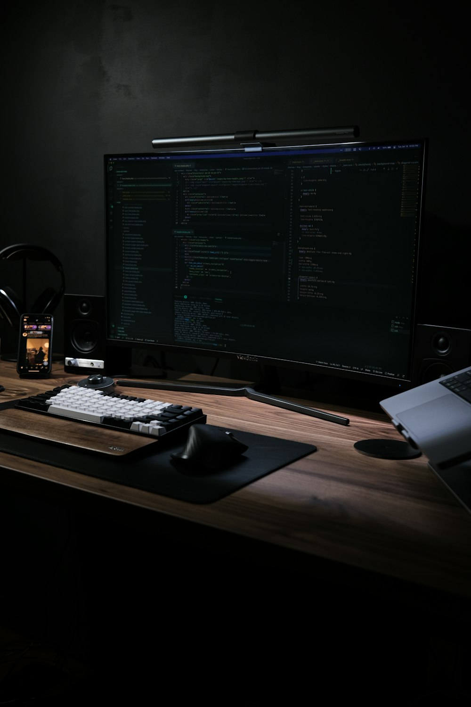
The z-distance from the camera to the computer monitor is 1.95 m.
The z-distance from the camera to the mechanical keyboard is 1.78 m.
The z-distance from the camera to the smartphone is 2.19 m.
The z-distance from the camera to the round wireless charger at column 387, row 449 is 1.69 m.
